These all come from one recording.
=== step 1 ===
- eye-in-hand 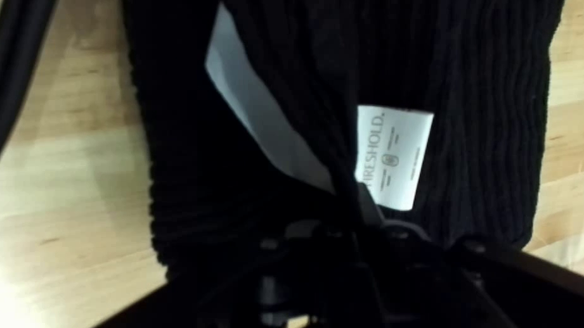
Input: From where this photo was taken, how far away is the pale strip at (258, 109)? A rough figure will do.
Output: approx. 15 cm
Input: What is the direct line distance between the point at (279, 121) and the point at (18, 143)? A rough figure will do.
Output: approx. 9 cm
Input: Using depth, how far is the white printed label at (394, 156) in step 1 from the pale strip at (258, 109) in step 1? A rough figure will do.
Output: approx. 6 cm
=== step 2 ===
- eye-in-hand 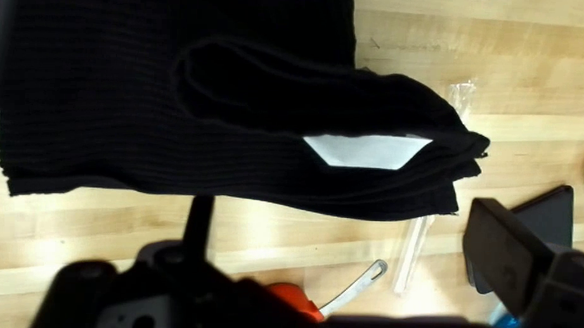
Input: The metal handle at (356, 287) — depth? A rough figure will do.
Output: approx. 43 cm
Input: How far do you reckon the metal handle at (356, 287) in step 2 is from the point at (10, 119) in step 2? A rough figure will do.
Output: approx. 31 cm
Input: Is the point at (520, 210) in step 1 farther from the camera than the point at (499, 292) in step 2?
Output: yes
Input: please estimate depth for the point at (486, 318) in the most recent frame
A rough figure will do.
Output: approx. 59 cm
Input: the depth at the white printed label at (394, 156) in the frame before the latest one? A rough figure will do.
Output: approx. 17 cm
